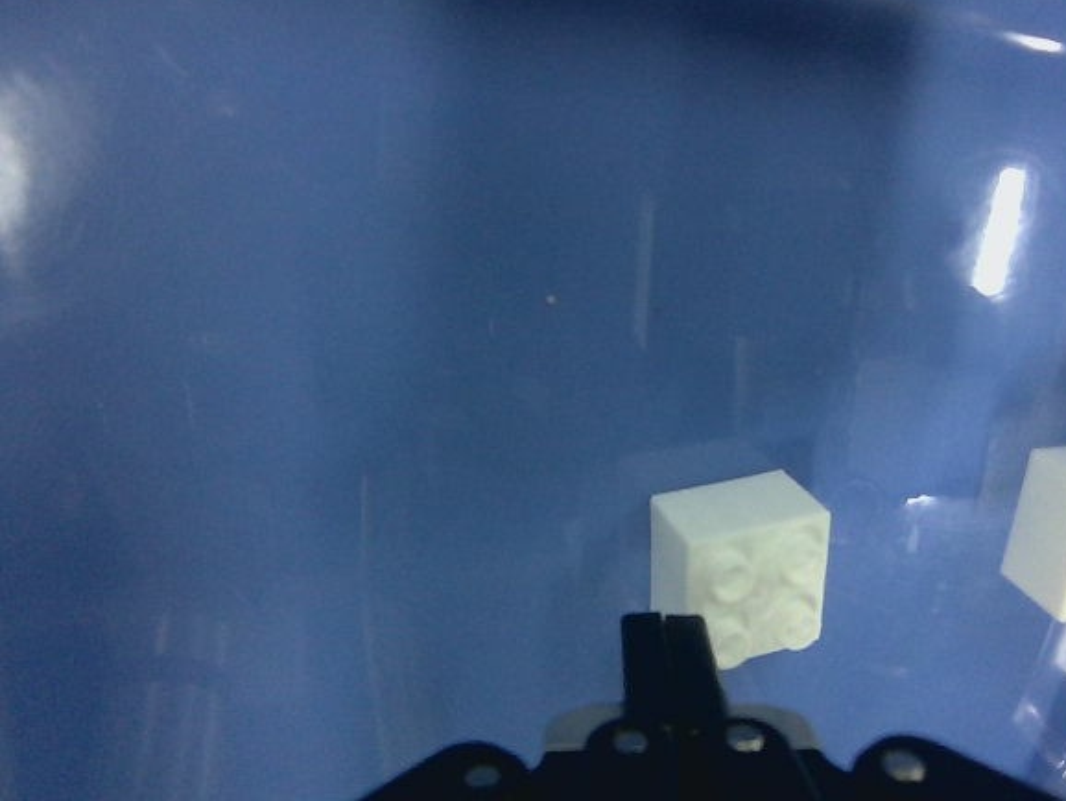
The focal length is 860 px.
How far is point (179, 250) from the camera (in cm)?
13.3
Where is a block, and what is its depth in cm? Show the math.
Location: (740, 547)
Endpoints: (740, 478), (740, 663)
Size in the image = 663 - 478 = 185 px
Real size ≈ 3.8 cm
Depth = focal length * real size / size in the image = 860 * 3.8 / 185 = 17.7 cm
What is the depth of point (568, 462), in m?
0.17
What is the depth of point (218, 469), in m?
0.15
